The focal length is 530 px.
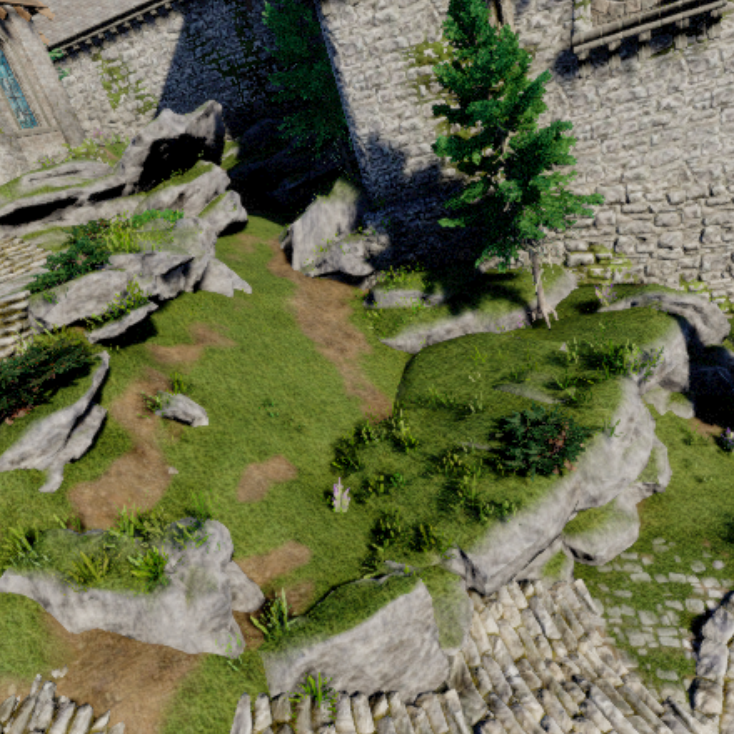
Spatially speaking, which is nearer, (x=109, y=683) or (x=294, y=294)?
(x=109, y=683)

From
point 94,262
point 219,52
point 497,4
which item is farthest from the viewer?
point 219,52

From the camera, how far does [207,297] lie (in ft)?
57.2

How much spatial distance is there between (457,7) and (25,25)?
18.7 meters

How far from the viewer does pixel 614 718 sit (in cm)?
1015

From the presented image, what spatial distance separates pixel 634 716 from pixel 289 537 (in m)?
6.93

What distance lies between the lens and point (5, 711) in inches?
292

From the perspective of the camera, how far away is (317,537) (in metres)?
11.6

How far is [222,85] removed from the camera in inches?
1239

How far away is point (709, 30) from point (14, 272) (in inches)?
925

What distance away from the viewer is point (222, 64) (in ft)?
101

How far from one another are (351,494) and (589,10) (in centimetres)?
1637

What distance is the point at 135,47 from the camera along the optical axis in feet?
102

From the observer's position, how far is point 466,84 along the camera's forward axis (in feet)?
49.0

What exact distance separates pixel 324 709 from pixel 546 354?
10.9 m

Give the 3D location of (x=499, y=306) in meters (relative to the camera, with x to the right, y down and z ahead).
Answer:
(4.45, -2.17, 18.53)

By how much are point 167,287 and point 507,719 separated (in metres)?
13.5

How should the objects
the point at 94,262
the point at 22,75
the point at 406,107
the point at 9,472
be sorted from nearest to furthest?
the point at 9,472
the point at 94,262
the point at 406,107
the point at 22,75

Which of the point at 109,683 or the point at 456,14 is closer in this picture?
the point at 109,683

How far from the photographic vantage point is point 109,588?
8.61 m

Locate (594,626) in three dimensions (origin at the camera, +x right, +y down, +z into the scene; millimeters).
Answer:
(4806, 5487, 12255)

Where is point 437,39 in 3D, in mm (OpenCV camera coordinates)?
(2346, -11148, 17558)

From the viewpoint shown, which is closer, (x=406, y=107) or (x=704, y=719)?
(x=704, y=719)
